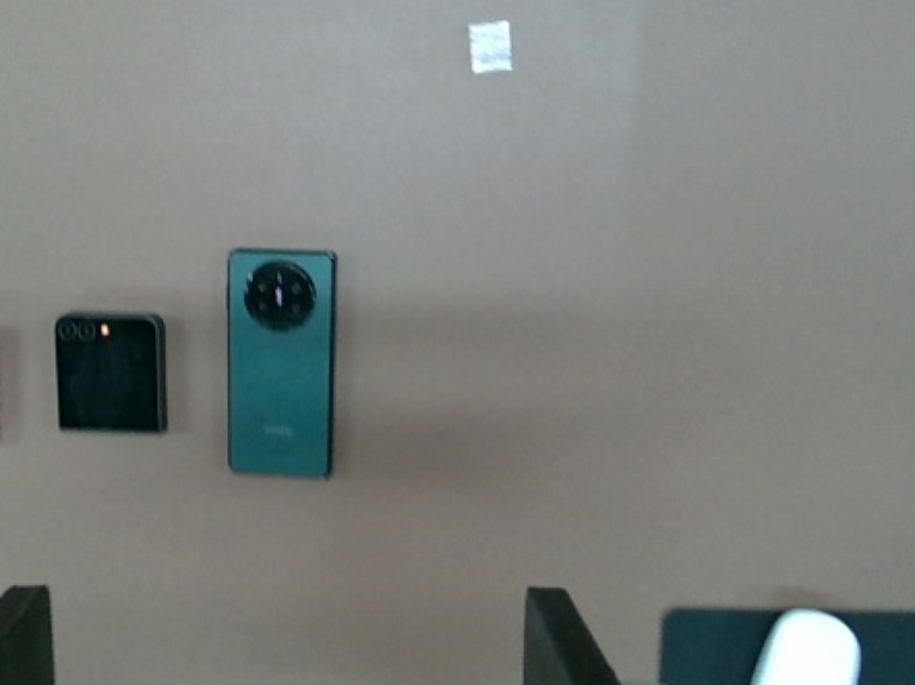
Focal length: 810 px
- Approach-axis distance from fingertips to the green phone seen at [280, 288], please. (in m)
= 0.366
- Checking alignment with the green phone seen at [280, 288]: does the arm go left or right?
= left
